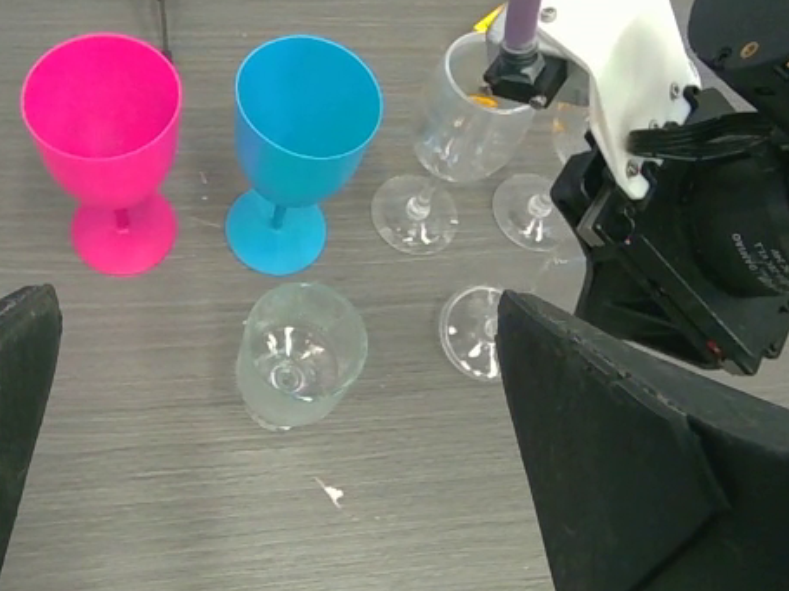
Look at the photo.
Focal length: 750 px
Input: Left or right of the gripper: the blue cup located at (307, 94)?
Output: Right
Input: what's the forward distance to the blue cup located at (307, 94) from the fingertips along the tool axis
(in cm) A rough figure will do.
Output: 27 centimetres
